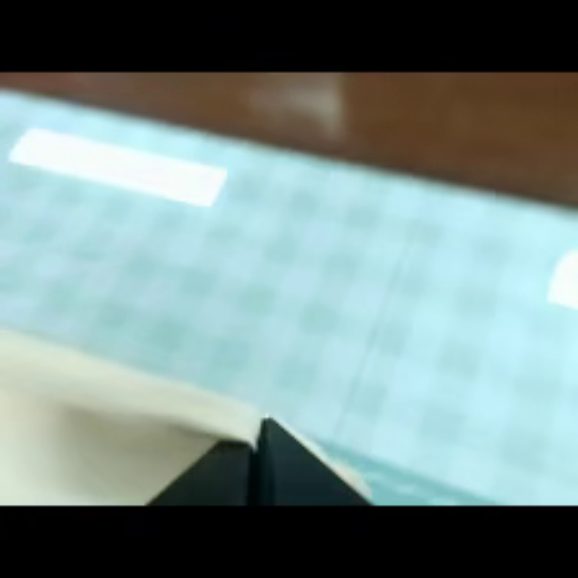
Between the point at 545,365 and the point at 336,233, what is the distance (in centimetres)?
27.3

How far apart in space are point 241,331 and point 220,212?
0.575ft

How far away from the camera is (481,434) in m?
0.58

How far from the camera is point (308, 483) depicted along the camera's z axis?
14.2cm

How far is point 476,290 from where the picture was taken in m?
0.66

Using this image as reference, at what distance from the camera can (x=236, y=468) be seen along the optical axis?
0.15 meters

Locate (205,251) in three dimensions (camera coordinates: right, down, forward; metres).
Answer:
(-0.058, -0.088, 0.743)

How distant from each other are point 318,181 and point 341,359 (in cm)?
25.4

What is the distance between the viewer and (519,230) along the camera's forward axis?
68.7 centimetres

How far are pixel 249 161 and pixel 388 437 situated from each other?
41.2 cm

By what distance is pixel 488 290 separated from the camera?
658 mm

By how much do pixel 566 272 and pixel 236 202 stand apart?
1.301 ft

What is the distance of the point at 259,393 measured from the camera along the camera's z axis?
640mm

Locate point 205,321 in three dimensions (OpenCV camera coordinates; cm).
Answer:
(-5.4, 0.0, 69.4)

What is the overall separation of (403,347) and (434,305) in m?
0.06

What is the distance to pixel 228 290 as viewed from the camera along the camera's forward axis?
0.71 metres

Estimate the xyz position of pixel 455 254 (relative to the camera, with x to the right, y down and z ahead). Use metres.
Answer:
(0.236, -0.077, 0.683)

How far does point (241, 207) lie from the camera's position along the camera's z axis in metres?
0.76
